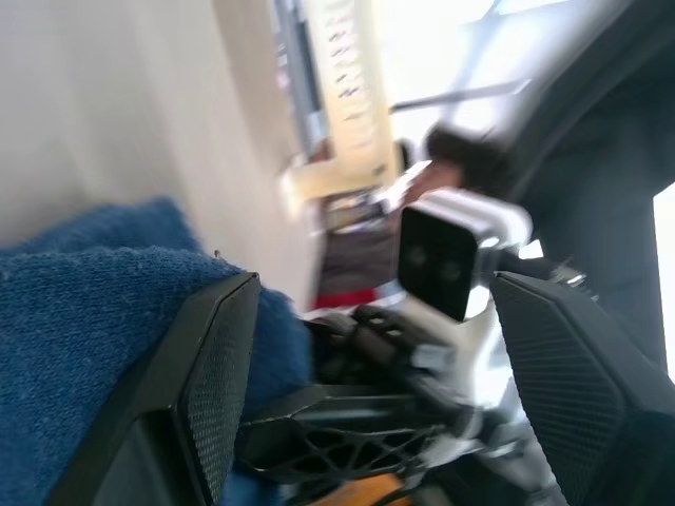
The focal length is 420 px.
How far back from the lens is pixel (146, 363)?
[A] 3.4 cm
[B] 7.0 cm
B
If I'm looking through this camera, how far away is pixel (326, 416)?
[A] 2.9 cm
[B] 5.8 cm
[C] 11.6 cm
C
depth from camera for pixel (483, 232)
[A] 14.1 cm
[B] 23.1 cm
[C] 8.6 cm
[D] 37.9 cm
A
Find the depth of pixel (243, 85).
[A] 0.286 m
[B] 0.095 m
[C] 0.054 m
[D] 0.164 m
A
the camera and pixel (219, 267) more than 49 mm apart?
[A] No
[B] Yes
B
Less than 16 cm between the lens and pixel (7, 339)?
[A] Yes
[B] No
A
